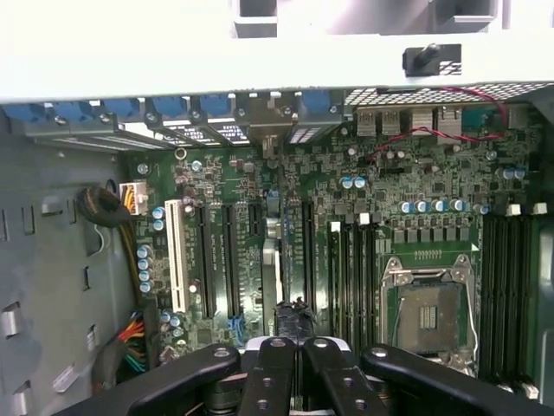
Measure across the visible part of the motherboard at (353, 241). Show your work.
True span: about 31.1 cm
Edges: (136, 230), (530, 250)
Span in pixels = sqrt((530 - 136)^2 + (250 - 230)^2) = 395 px
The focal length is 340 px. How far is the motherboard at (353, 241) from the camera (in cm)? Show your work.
Distance = focal length * true span / span in pixels = 340 * 31.1 / 395 = 26.8 cm
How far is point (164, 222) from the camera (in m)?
0.261
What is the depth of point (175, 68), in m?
0.110
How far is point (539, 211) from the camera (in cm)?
25.0
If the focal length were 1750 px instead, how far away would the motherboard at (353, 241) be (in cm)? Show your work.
Distance = focal length * true span / span in pixels = 1750 * 31.1 / 395 = 137.8 cm
